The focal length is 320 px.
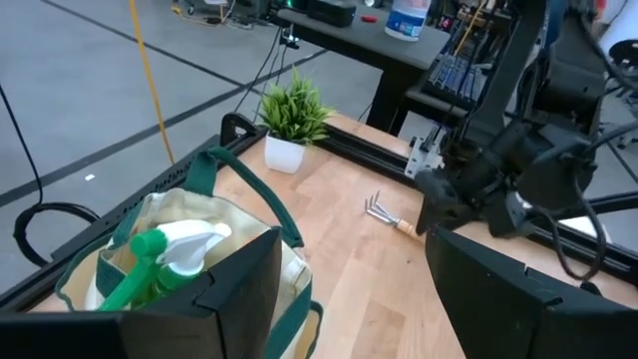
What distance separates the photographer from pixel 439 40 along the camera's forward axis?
1106 millimetres

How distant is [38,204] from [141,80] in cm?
172.4

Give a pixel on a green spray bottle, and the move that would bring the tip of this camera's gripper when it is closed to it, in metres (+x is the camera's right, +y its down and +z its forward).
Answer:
(159, 260), offset (-0.110, 0.029, 0.088)

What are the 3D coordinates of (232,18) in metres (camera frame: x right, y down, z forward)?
(-1.158, -2.145, 4.181)

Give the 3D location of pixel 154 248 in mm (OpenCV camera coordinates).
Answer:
(-96, 38, 184)

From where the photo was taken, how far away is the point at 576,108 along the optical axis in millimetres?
342

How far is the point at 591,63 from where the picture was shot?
341mm

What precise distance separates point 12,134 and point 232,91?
145.1 cm

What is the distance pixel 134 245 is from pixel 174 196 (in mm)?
102

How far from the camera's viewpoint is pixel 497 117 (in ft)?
1.715

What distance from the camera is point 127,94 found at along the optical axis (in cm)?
230.2

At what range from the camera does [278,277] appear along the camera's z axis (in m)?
0.100

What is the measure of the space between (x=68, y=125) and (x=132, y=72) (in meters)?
0.876

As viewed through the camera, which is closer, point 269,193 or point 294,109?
point 269,193

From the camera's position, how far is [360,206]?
1.796 feet

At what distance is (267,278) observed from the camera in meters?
0.088

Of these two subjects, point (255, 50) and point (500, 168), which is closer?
point (500, 168)

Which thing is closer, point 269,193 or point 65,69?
point 269,193
